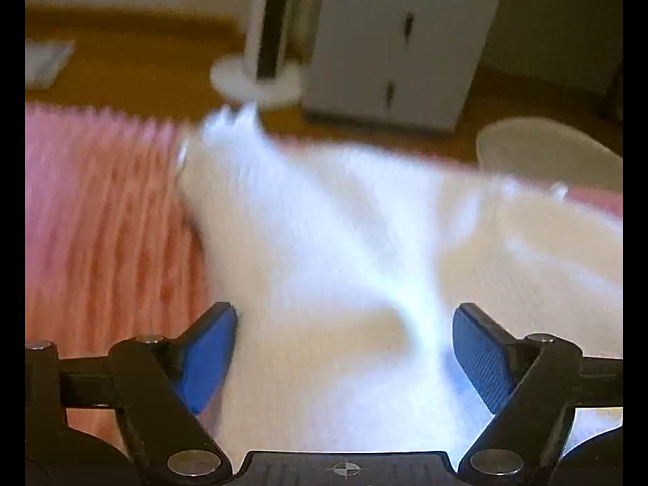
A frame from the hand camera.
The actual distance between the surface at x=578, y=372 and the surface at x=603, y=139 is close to one thousand seven hundred thirty-eight millimetres.
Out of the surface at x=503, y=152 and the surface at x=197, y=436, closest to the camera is the surface at x=197, y=436.
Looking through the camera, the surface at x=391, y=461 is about sixty-five millimetres away.
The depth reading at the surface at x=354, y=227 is two hundred six millimetres.
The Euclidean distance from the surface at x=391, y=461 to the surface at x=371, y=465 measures three millimetres.
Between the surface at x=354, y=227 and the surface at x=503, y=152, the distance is one thousand two hundred thirty-eight millimetres.
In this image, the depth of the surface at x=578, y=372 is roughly eighty-eight millimetres.
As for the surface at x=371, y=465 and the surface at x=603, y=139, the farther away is the surface at x=603, y=139.
